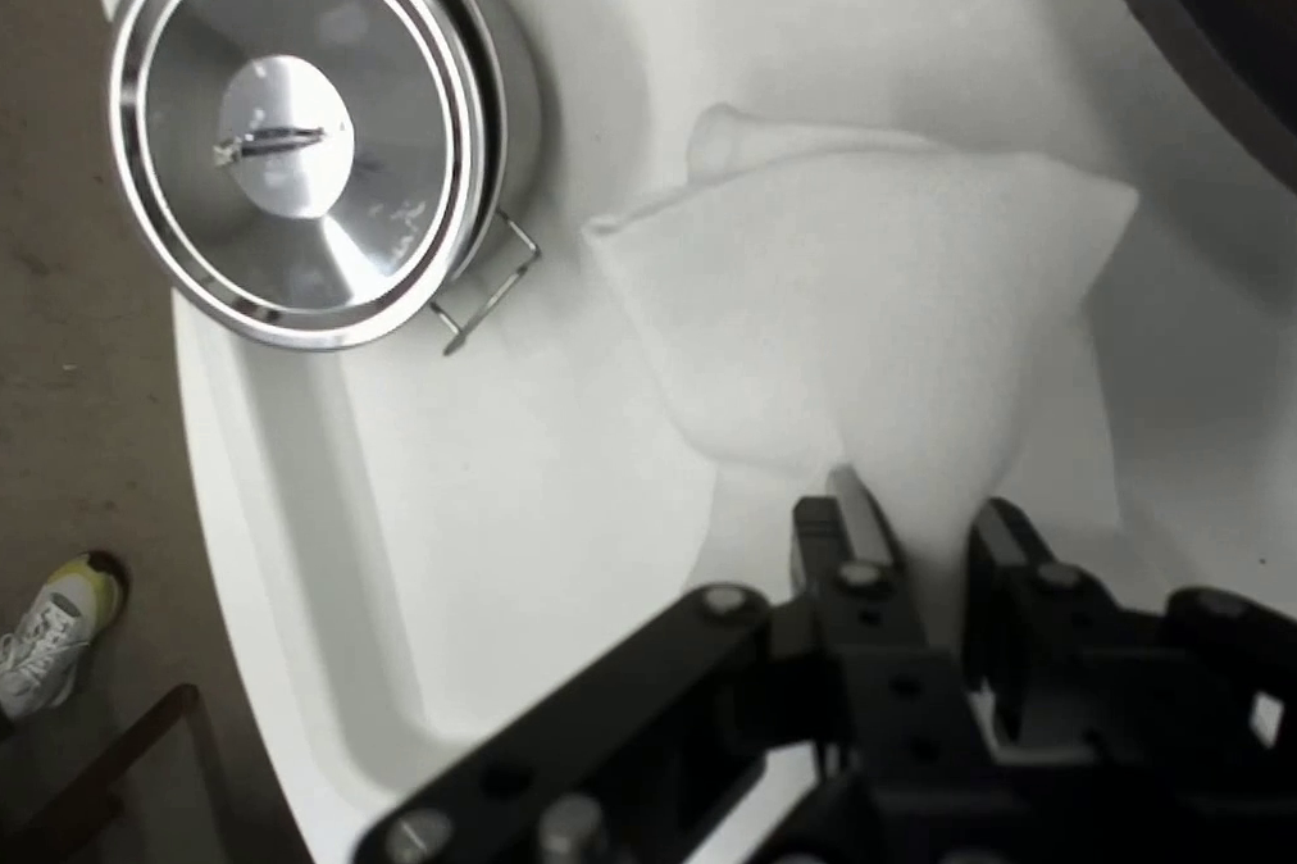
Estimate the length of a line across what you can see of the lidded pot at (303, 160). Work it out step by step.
True size: about 10.7 cm
Opposite edges: (114, 158), (535, 158)
Size in pixels = 535 - 114 = 421 px
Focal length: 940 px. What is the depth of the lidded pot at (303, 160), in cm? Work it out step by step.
Distance from the camera = focal length * true size / size in pixels = 940 * 10.7 / 421 = 23.9 cm
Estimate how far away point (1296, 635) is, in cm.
11.5
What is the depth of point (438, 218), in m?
0.225
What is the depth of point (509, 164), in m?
0.227
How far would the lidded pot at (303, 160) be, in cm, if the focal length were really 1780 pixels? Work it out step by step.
Distance from the camera = focal length * true size / size in pixels = 1780 * 10.7 / 421 = 45.2 cm
